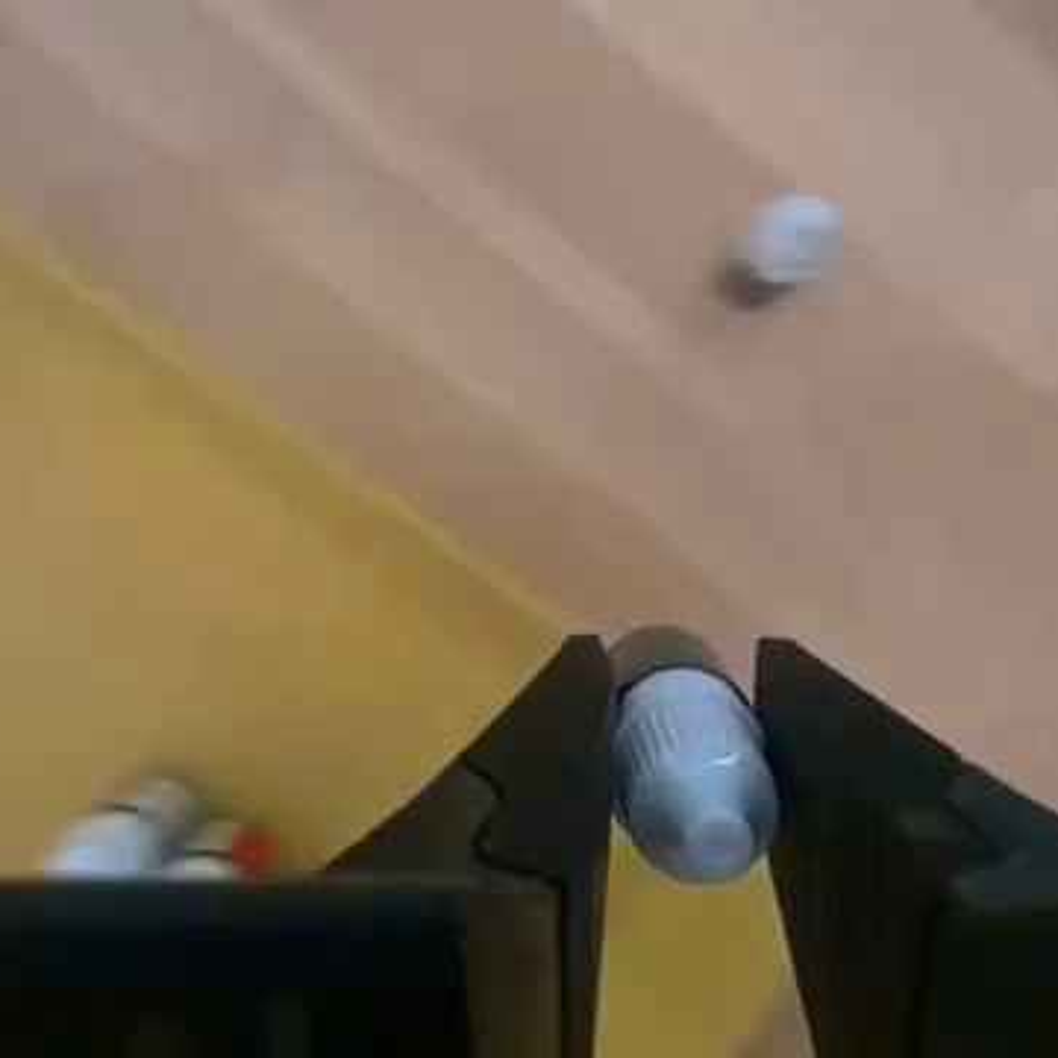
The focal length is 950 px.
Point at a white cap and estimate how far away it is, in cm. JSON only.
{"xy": [697, 806], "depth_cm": 8.2}
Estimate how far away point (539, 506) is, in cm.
23.6
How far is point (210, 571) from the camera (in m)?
0.229
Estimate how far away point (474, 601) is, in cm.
23.5
